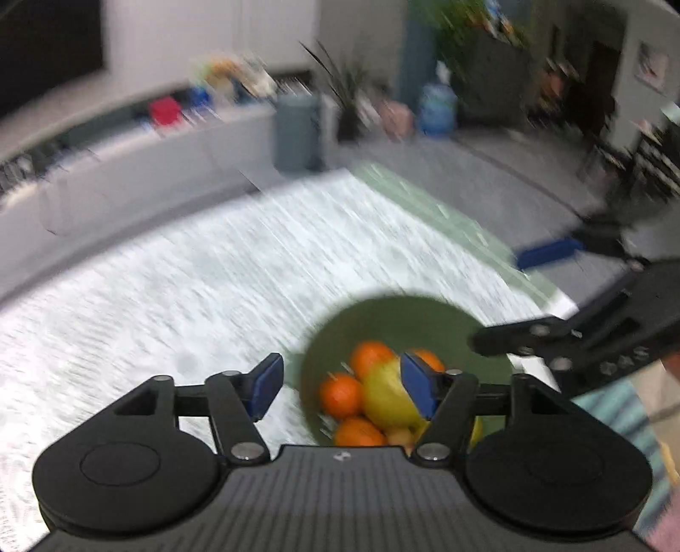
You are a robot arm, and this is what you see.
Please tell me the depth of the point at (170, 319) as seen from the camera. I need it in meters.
About 0.370 meters
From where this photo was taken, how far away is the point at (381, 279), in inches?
About 17.6 inches
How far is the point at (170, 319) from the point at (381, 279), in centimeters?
About 29.6 centimeters
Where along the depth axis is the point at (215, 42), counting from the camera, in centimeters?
About 121.3 centimeters
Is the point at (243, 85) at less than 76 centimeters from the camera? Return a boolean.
False
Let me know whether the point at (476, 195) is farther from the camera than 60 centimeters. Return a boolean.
True
